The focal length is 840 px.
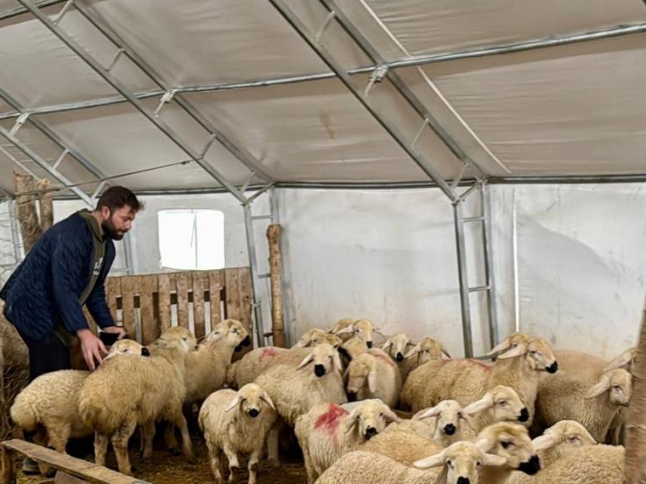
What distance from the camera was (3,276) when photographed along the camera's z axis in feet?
45.7

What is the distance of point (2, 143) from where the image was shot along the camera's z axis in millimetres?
11874

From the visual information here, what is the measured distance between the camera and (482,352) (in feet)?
25.0

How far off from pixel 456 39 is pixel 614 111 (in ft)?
3.80

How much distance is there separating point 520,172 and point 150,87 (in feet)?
12.4

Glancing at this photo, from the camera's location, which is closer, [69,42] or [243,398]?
[243,398]

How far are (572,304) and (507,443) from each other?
3197 millimetres

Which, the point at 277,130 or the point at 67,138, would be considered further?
the point at 67,138

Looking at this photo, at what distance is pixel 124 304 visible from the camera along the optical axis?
8.44 metres

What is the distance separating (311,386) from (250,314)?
2859 millimetres

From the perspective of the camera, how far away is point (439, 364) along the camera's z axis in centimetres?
685

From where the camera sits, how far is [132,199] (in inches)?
245

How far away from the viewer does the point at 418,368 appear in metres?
6.94

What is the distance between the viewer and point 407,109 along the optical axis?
22.0 feet

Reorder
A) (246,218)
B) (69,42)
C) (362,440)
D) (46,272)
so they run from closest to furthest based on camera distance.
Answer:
(362,440)
(46,272)
(69,42)
(246,218)

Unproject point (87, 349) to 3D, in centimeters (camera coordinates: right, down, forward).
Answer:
(-178, 81, 624)

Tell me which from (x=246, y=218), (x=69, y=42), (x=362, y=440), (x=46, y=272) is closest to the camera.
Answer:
(x=362, y=440)

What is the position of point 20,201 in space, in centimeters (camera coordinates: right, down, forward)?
(-297, -40, 816)

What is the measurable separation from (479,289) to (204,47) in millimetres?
3181

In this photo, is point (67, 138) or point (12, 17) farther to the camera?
point (67, 138)

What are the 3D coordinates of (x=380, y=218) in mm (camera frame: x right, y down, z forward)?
(569, -231, 8356)

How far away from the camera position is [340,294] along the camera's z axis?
8.91m

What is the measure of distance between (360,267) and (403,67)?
2970 mm
